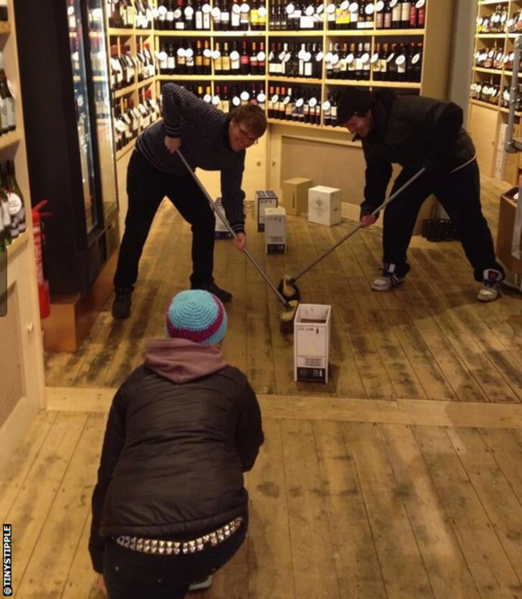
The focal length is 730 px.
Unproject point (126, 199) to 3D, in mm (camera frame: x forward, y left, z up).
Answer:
(6047, 1119, 832)

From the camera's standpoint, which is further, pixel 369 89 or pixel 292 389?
pixel 369 89

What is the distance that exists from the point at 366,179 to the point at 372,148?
0.41 meters

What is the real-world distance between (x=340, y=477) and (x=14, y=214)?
5.41 feet

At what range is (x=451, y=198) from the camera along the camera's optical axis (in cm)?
471

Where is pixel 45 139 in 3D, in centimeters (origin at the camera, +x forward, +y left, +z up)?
(366, 108, 80)

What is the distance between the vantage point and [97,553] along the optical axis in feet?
6.38

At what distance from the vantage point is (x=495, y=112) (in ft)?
30.0

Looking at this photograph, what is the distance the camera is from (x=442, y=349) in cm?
408

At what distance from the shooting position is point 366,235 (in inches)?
255

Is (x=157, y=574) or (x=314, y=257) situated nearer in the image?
(x=157, y=574)

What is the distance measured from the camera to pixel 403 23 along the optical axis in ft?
20.2

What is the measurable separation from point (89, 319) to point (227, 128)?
53.8 inches

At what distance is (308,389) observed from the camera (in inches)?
141

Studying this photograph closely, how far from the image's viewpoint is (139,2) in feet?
22.0

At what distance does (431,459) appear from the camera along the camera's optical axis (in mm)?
2967

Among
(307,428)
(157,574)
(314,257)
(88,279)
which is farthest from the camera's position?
(314,257)

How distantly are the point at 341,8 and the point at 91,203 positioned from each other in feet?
11.3

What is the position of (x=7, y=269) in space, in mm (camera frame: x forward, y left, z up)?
(2834, 984, 117)

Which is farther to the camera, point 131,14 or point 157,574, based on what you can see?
point 131,14

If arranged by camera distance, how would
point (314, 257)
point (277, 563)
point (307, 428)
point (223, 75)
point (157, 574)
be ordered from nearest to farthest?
point (157, 574) → point (277, 563) → point (307, 428) → point (314, 257) → point (223, 75)

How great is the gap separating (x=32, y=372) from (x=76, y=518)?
858mm

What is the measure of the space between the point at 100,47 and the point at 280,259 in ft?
6.87
